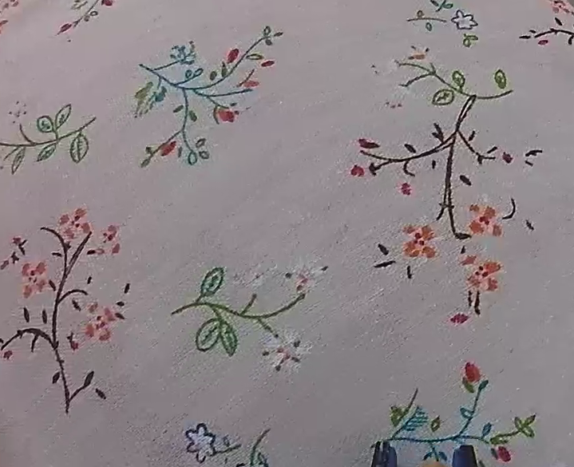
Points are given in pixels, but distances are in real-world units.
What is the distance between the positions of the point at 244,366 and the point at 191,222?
4.2cm

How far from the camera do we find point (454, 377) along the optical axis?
11.8 cm

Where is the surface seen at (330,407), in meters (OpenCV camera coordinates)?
(0.010, 0.044, 0.119)

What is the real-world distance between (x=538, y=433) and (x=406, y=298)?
0.172ft

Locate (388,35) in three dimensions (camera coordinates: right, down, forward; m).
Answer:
(0.029, -0.067, 0.154)

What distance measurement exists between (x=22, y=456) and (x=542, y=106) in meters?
0.193

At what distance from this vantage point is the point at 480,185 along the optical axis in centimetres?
13.4

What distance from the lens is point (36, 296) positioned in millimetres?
135

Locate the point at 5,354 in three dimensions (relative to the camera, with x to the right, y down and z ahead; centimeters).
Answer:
(-8.9, 3.0, 13.1)

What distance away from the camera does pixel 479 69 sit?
148 millimetres

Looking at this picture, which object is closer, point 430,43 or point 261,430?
point 261,430

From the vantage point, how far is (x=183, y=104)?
5.90 inches

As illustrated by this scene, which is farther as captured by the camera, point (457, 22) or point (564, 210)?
point (457, 22)

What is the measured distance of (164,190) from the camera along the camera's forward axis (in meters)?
0.141

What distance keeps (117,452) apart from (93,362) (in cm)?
2.5

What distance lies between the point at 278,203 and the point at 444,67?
0.069m

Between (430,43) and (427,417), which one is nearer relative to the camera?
(427,417)

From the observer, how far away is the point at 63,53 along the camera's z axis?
0.163m

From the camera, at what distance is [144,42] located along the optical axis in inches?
6.31

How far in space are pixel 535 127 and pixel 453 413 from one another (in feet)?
0.303

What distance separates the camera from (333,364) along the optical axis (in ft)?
0.400
